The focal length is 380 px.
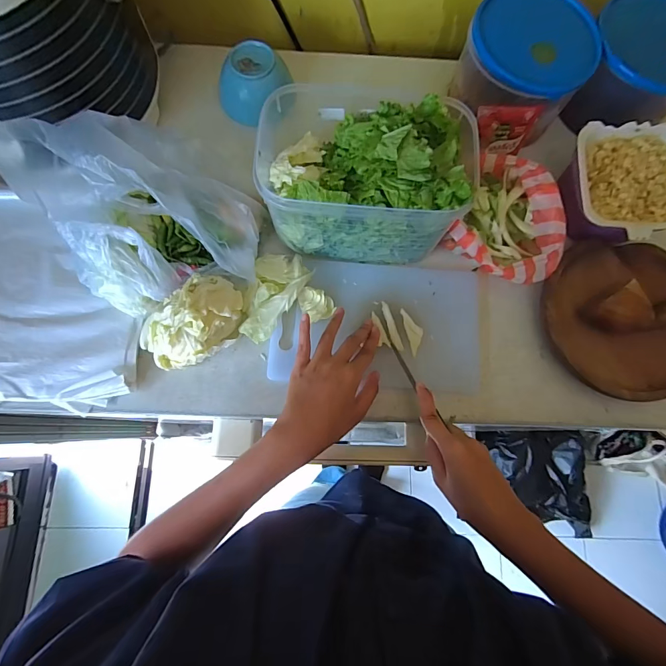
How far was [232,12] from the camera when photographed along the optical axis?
0.634m

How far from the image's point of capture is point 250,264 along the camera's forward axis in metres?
0.418

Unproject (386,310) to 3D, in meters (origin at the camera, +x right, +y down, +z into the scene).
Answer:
(0.063, -0.026, 0.446)

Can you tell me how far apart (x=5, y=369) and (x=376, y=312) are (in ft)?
1.360

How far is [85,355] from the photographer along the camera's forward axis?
1.394ft

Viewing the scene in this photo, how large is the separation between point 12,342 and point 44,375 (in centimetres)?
5.7

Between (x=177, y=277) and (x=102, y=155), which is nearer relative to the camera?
(x=102, y=155)

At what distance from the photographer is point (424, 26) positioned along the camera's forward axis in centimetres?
57.4

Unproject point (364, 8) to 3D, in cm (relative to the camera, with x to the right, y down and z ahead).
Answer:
(4.5, -46.1, 55.5)

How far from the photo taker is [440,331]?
0.449 m

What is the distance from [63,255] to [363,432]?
1013mm

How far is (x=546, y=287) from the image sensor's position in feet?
1.483

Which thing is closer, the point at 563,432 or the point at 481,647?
the point at 481,647

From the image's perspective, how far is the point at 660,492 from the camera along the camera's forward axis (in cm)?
136.7

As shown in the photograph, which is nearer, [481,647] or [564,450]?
[481,647]

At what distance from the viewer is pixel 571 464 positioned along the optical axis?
1.279 metres

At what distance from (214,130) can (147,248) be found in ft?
0.731

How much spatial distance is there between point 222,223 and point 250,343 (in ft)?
0.441

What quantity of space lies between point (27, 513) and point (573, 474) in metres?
1.782

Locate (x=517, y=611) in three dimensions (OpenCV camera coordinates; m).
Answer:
(0.115, 0.173, 0.231)

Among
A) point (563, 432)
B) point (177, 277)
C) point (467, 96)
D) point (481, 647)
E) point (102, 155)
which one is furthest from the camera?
point (563, 432)

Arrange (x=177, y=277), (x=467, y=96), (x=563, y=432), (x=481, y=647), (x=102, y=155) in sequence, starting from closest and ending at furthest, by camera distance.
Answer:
(x=481, y=647) < (x=102, y=155) < (x=177, y=277) < (x=467, y=96) < (x=563, y=432)

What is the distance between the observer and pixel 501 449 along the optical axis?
1241mm
